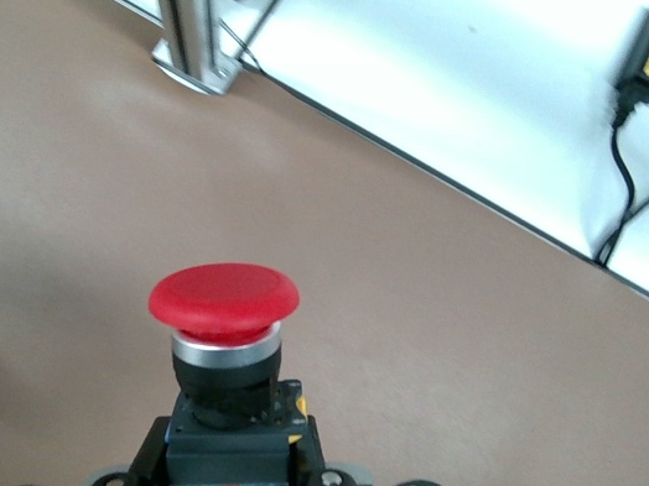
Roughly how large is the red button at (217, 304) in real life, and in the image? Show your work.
Actual size ≈ 4.0 cm
Edges: (149, 304), (297, 304)
Size in the image = 297 - 149 = 148 px
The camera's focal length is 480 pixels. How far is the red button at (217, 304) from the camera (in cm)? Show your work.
Depth = focal length · actual size / size in the image = 480 · 4.0 / 148 = 13.0 cm
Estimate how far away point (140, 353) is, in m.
0.442
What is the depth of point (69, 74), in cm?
47.8
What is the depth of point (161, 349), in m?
0.443
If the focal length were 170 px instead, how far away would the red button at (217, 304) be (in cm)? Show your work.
Depth = focal length · actual size / size in the image = 170 · 4.0 / 148 = 4.6 cm
